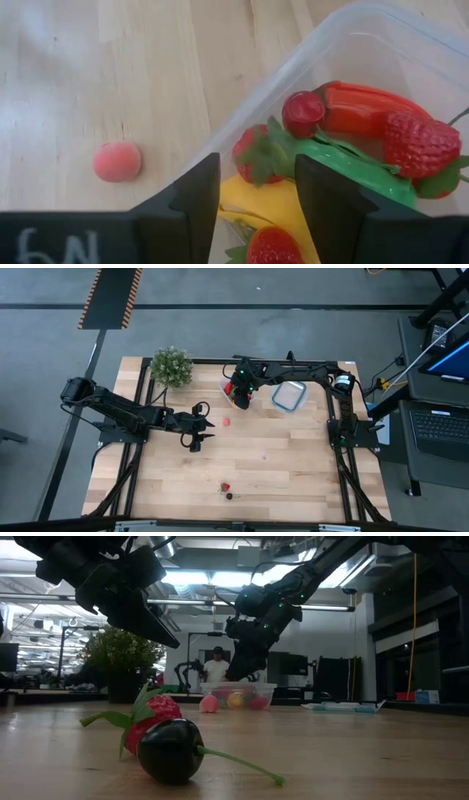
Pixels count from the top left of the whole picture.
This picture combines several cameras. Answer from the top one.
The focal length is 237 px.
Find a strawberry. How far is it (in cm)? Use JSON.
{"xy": [420, 143], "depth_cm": 11.1}
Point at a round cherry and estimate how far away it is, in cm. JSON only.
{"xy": [303, 113], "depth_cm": 12.9}
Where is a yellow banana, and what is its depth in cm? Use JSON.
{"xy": [267, 205], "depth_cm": 12.8}
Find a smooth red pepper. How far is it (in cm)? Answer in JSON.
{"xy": [366, 106], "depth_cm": 13.1}
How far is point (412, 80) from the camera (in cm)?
15.8
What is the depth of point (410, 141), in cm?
11.3
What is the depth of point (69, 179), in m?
0.195
